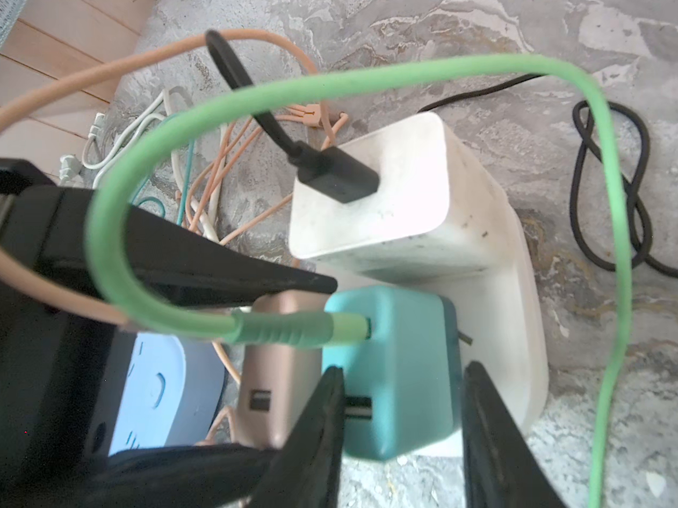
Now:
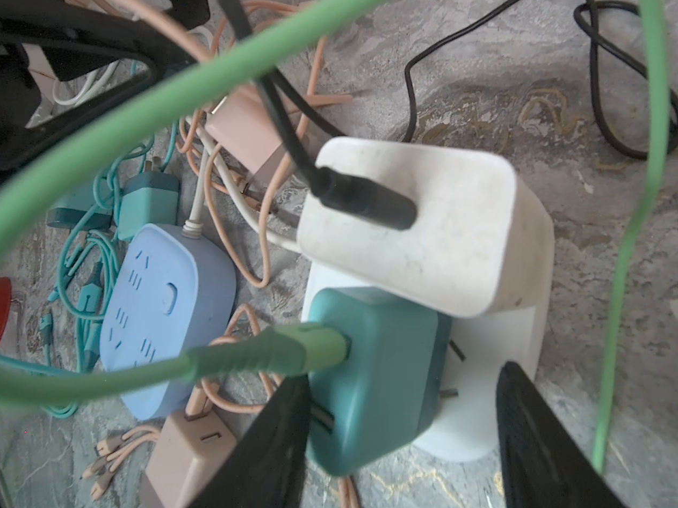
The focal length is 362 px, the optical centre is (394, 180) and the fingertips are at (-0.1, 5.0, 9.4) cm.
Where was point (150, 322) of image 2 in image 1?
[136, 415]
